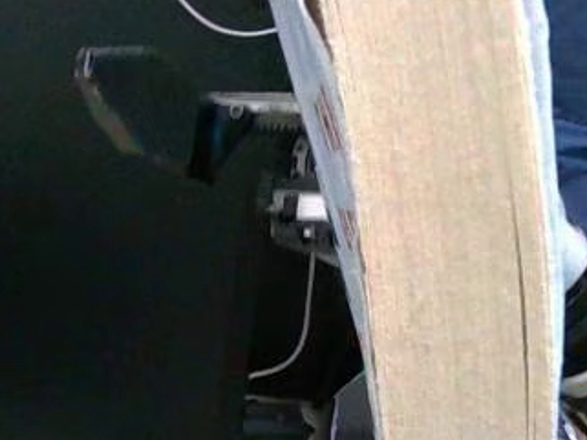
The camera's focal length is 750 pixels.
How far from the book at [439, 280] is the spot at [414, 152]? 11 mm
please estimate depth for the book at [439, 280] 61 mm
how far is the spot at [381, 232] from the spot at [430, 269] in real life 5 mm
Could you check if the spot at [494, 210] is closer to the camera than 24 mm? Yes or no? no
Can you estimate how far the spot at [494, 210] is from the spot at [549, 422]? 18 mm
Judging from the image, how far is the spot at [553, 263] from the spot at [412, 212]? 12 mm
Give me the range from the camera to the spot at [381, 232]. 61 mm
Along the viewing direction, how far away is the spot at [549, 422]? 58 mm
